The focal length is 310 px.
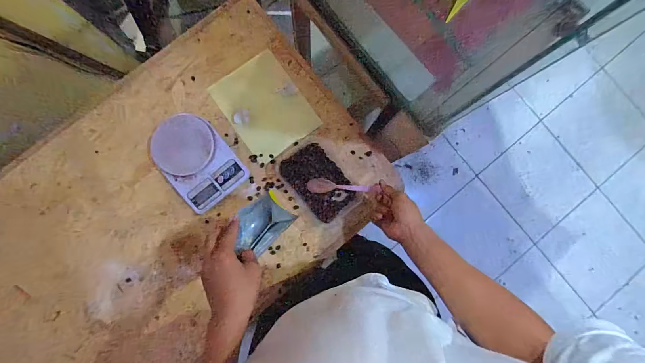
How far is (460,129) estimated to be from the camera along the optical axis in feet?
4.653

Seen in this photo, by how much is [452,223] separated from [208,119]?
1.223 metres

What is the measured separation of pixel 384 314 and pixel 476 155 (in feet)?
4.228

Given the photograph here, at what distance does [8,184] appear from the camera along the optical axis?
642 millimetres

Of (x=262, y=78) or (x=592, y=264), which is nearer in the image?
(x=262, y=78)

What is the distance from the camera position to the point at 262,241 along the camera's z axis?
1.922ft

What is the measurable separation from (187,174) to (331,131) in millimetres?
314

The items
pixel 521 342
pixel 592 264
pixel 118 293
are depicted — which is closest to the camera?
pixel 521 342

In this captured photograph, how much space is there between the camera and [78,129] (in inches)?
26.05

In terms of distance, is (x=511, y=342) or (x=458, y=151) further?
(x=458, y=151)

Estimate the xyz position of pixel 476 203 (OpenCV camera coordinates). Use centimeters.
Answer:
(71.9, 10.1, 146.1)

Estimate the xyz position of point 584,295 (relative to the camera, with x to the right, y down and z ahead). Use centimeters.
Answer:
(120.3, 52.2, 143.6)

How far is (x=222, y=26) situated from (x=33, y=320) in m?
0.748

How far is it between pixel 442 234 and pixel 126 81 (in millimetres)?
1378

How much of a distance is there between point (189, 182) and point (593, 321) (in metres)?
1.724

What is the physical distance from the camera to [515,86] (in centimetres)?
142.8

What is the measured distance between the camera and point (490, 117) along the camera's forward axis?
56.10 inches

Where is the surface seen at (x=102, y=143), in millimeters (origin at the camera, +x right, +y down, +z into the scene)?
(-468, -81, 666)

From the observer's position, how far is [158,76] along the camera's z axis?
0.680 meters

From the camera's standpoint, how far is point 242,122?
2.220 ft

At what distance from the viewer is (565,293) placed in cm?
139.0

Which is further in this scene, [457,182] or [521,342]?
[457,182]

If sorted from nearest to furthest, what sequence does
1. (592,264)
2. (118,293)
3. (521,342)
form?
(521,342), (118,293), (592,264)
